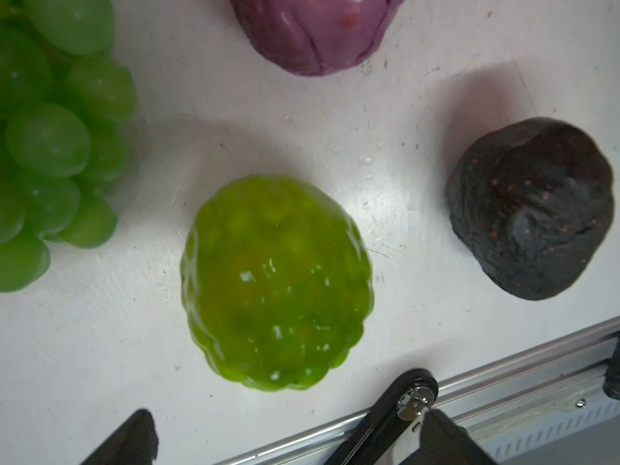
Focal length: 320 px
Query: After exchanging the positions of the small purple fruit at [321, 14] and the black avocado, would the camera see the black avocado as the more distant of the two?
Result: no
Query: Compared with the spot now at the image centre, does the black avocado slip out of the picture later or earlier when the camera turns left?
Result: earlier
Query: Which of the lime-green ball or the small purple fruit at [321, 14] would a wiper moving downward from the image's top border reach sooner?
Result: the small purple fruit
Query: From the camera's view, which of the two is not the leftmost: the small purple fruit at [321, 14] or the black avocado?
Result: the black avocado
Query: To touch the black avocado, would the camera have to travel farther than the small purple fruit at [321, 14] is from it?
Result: yes
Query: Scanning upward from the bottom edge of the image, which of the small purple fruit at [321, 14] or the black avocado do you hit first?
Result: the black avocado
